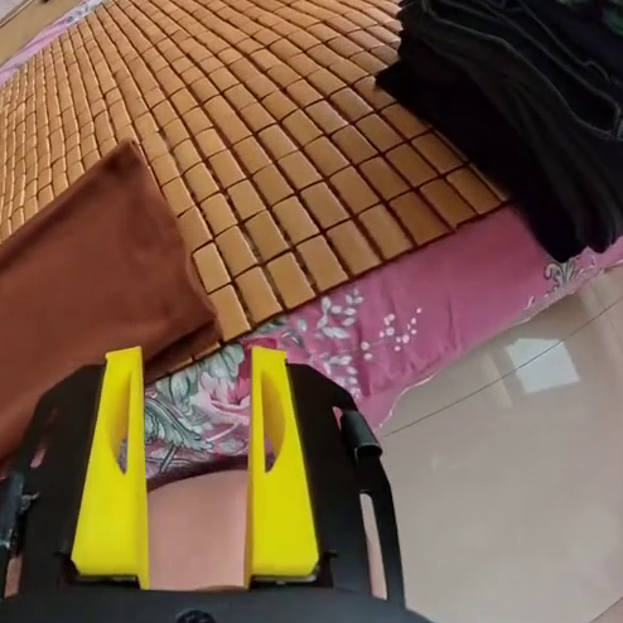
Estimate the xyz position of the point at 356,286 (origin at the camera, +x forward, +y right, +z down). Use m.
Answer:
(0.254, 0.032, -0.017)

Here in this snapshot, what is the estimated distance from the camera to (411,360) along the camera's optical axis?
10.48 inches

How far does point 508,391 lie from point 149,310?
29.81 inches

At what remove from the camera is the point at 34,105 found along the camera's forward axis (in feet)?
1.48

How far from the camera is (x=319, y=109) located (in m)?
0.31

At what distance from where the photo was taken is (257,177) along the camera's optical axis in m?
0.29

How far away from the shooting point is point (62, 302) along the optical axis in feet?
0.89

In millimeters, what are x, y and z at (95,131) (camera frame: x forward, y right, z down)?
(373, -261, -246)

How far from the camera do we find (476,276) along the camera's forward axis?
258mm

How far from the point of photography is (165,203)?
0.29 meters

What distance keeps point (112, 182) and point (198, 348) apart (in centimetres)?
19.6

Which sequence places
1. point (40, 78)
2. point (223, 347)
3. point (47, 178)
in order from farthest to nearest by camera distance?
point (40, 78) > point (47, 178) > point (223, 347)

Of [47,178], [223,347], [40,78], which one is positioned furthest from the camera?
[40,78]

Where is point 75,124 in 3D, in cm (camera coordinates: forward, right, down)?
(39.2, -31.1, -28.2)

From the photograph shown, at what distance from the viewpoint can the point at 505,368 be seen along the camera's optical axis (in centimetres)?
74.4

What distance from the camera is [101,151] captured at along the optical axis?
0.35 meters

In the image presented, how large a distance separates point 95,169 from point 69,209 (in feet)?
0.17

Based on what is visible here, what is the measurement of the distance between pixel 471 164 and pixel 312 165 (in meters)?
0.13

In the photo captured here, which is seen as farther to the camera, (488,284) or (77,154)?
(77,154)

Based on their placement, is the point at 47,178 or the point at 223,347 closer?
the point at 223,347

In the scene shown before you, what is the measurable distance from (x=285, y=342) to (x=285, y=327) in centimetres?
1.1

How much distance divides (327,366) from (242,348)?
0.204 feet

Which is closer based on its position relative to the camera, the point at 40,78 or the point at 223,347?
the point at 223,347
